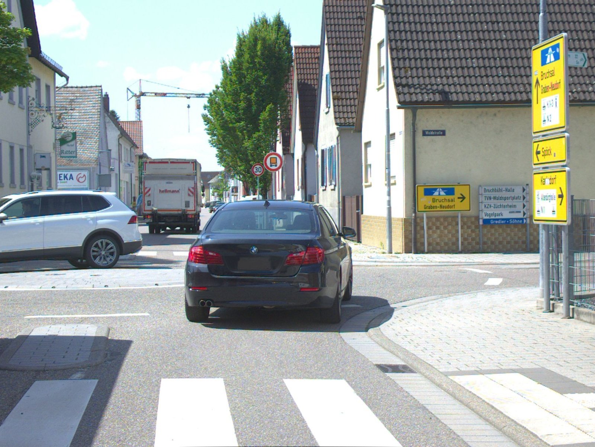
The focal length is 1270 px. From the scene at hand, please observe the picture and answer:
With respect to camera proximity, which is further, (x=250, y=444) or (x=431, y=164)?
(x=431, y=164)

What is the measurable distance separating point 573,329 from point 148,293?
7.52 metres

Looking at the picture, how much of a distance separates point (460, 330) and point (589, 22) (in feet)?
72.8

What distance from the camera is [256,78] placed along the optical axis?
6053 centimetres

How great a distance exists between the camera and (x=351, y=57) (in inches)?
1899

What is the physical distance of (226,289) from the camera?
14317 mm

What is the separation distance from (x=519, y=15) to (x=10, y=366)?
2578 cm

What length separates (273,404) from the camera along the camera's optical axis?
946 cm

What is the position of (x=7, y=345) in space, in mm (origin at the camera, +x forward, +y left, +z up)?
(13371, 3051, -1273)

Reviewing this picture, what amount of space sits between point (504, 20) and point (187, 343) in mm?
23147

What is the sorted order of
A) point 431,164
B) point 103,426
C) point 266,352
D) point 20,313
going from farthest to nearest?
1. point 431,164
2. point 20,313
3. point 266,352
4. point 103,426

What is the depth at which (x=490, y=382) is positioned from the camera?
10.5m

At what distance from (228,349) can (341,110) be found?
120ft

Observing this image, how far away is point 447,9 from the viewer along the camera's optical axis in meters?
34.6

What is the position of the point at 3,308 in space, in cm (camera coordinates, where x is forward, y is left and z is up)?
(1746, 404, -117)

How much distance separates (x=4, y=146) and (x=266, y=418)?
132 feet

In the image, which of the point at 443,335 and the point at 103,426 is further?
the point at 443,335

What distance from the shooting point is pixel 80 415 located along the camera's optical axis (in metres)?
8.90

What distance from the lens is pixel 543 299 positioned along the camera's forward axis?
701 inches

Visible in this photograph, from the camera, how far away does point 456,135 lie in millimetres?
32606

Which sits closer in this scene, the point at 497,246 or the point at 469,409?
the point at 469,409

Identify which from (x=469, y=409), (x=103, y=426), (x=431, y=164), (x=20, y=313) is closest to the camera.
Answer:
(x=103, y=426)

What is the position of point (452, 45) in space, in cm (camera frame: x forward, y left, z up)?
(3373, -409, 467)
